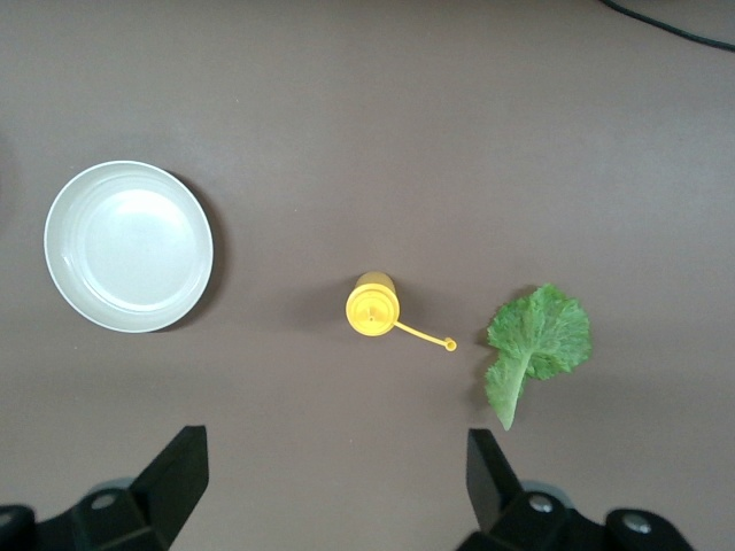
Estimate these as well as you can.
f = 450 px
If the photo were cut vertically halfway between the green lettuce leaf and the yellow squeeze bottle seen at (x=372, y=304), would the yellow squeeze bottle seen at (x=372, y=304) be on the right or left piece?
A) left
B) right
A
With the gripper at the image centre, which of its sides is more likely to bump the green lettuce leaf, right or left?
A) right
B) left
A
